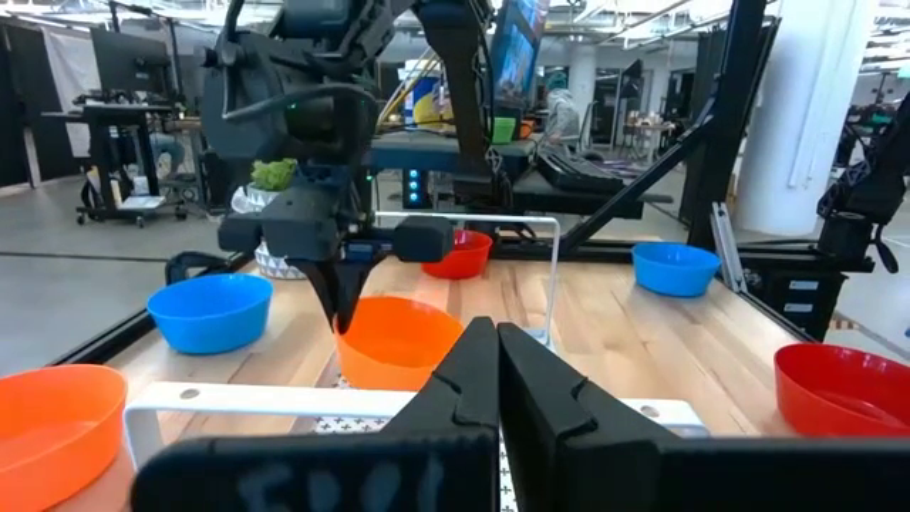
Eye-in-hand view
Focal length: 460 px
The distance from the fingertips to the orange bowl located at 398,339 is 33 centimeters.
